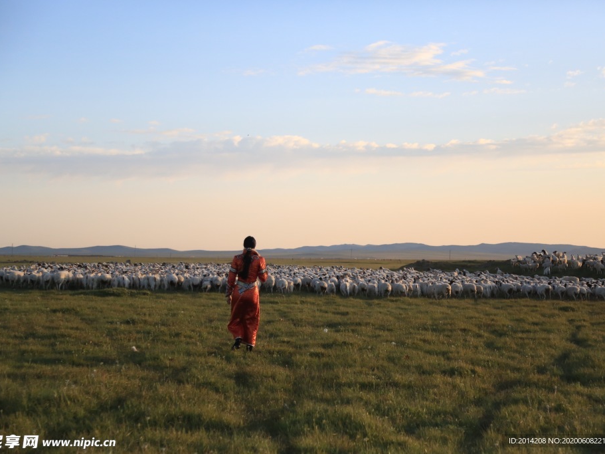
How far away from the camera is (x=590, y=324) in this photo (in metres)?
18.7

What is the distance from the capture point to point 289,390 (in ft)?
31.1

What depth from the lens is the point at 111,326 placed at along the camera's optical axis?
50.7 feet

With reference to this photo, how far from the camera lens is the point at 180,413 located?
7.87 m

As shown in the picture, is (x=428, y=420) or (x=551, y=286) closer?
(x=428, y=420)

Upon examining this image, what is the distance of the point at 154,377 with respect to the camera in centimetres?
977

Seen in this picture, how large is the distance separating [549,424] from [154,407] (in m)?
5.51

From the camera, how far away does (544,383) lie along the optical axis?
10215 millimetres

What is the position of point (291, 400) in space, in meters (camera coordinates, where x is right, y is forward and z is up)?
(-0.17, 8.88, -2.70)

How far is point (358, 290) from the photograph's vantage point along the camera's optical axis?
29.0m

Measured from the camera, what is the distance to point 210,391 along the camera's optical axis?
9027mm

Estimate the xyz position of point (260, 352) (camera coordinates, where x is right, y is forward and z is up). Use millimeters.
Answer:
(-894, 12257, -2692)

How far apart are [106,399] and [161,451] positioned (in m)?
1.99

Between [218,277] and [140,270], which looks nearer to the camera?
[218,277]

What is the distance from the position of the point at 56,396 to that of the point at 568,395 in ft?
26.3

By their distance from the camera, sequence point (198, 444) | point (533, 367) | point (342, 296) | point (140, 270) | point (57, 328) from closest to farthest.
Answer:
1. point (198, 444)
2. point (533, 367)
3. point (57, 328)
4. point (342, 296)
5. point (140, 270)

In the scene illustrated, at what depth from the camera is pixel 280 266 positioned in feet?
172

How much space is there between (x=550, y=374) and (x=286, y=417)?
5828 millimetres

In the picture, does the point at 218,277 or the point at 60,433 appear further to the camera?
the point at 218,277

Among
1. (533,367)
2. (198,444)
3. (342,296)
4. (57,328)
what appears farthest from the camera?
(342,296)

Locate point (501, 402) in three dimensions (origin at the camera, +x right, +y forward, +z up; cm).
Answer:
(316, 903, -280)

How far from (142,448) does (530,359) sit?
8.99 meters

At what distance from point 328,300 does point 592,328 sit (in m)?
11.0
